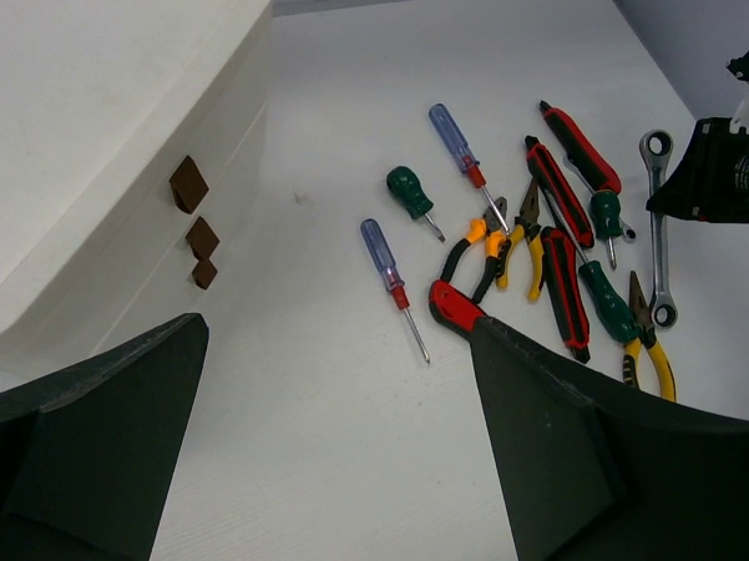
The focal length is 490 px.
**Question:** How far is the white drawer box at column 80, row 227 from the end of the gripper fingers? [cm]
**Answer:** about 14.5 centimetres

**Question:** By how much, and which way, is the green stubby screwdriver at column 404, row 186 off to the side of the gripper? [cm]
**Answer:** right: 5.6 centimetres

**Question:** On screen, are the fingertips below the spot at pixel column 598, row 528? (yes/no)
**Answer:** no

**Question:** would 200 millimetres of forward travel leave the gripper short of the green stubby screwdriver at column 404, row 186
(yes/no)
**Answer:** yes

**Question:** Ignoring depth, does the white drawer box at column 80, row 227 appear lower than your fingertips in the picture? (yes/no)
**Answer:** no

